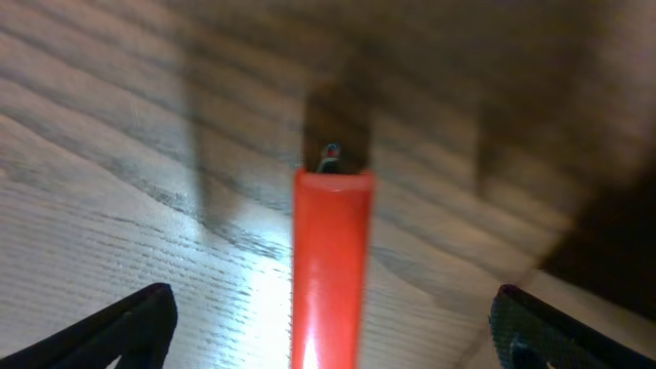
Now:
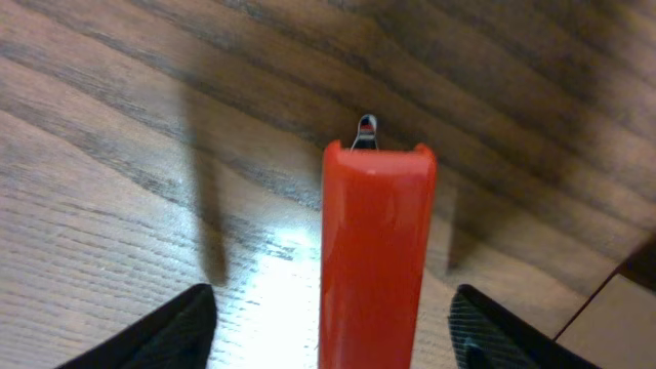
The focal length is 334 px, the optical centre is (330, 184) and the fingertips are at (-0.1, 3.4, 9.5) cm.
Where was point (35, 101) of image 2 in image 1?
[75, 135]
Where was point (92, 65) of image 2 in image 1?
[121, 107]
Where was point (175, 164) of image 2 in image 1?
[182, 182]
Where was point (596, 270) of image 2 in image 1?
[519, 265]
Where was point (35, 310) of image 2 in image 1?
[64, 300]
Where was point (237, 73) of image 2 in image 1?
[230, 113]
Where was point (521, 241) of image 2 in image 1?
[457, 241]
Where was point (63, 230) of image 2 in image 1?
[90, 234]
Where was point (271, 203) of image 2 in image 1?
[257, 212]
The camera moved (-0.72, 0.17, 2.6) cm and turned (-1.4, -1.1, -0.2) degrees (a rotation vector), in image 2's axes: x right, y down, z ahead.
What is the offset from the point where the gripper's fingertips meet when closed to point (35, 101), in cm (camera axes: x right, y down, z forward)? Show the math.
In image 1: (75, 135)
Lens distortion: small
Corrected for the turn = (75, 135) rotated by (1.4, 1.1, 0.2) degrees = (84, 127)
Parallax in x = 84 - 35 = 49 px
Pixels from centre = 84 - 330 = -246 px
Depth = (focal length * move right - pixels from centre * move ahead) / parallax = (334 * (-0.72) - (-246) * 2.6) / 49 = (-240.48 - (-639.6)) / 49 = 399.12 / 49 = 8.1 cm
Right of the camera = (x - centre x) * depth / focal length = (35 - 330) * 8.1 / 334 = -7.2 cm
Down from the camera = (y - centre y) * depth / focal length = (101 - 184) * 8.1 / 334 = -2.0 cm
Offset = (right, down, depth) - fingertips = (-7.2, -2.0, 8.1) - (-0.1, 3.4, 9.5) = (-7.1, -5.4, -1.4) cm
Between the fingers? no
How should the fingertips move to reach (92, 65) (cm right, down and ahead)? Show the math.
In image 1: (121, 107)
Lens distortion: small
Corrected for the turn = (121, 107) rotated by (1.4, 1.1, 0.2) degrees = (129, 99)
Parallax in x = 129 - 92 = 37 px
Pixels from centre = 129 - 330 = -201 px
Depth = (focal length * move right - pixels from centre * move ahead) / parallax = (334 * (-0.72) - (-201) * 2.6) / 37 = (-240.48 - (-522.6)) / 37 = 282.12 / 37 = 7.6 cm
Right of the camera = (x - centre x) * depth / focal length = (92 - 330) * 7.6 / 334 = -5.4 cm
Down from the camera = (y - centre y) * depth / focal length = (65 - 184) * 7.6 / 334 = -2.7 cm
Offset = (right, down, depth) - fingertips = (-5.4, -2.7, 7.6) - (-0.1, 3.4, 9.5) = (-5.3, -6.1, -1.9) cm
Between the fingers? no
